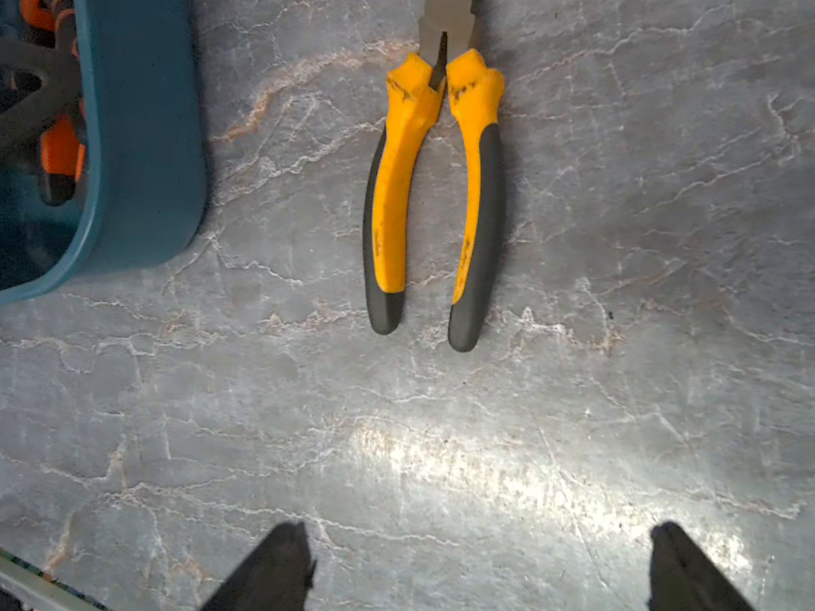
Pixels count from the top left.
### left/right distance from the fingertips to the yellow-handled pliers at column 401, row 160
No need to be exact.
Something like 3 centimeters left.

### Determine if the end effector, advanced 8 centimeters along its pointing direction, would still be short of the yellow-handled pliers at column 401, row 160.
Yep.

